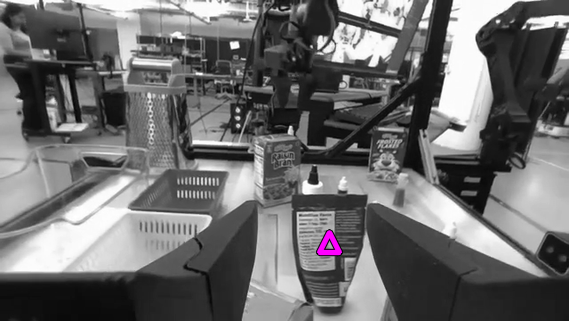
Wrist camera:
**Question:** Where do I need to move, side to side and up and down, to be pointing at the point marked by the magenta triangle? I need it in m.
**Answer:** right by 0.033, then down by 0.123

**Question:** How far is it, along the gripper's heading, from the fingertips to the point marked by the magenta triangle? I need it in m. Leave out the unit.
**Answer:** 0.155

